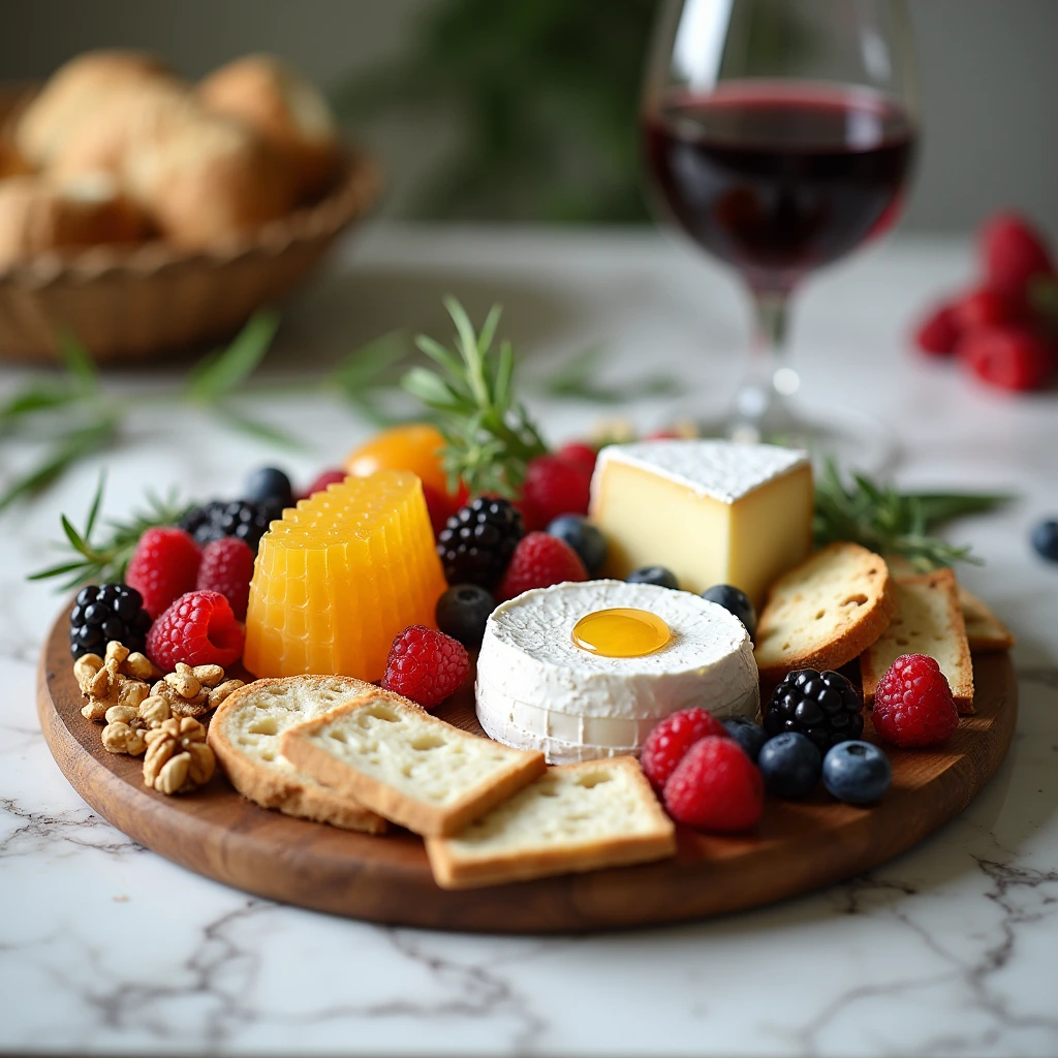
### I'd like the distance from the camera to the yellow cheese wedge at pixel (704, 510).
~21.4 inches.

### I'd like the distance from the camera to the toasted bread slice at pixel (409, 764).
~18.2 inches.

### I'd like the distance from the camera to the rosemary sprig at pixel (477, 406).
~23.4 inches.

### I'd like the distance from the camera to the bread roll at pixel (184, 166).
~30.8 inches.

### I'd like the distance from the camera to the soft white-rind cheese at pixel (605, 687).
~18.6 inches.

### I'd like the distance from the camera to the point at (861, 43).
~26.3 inches.

